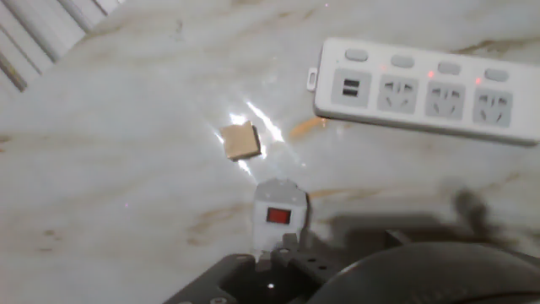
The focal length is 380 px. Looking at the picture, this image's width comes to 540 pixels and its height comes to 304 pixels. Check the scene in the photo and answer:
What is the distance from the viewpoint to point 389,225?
1.213ft

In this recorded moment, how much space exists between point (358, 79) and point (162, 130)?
197 mm

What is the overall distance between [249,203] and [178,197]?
0.232 feet

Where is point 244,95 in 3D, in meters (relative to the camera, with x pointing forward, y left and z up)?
(0.382, 0.031, 0.058)

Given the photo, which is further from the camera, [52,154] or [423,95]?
[52,154]

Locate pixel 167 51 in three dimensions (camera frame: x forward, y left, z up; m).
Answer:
(0.387, 0.109, 0.103)

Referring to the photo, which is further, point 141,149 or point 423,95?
point 141,149

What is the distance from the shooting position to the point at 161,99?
385 millimetres

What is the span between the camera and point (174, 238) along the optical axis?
0.376m

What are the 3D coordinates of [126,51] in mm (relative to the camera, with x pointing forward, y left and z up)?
(389, 151, 104)

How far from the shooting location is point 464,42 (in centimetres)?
37.7

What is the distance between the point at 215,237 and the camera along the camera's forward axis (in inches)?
14.75

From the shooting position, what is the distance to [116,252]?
1.238 ft

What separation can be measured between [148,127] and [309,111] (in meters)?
0.162

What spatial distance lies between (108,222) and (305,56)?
0.256 meters

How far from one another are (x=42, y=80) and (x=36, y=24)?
0.196 ft

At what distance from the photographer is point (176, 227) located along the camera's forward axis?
0.377m

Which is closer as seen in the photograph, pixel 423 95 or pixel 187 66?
pixel 423 95

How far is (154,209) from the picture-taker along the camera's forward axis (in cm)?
37.9

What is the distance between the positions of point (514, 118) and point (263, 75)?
23.3 centimetres

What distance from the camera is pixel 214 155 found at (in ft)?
1.246
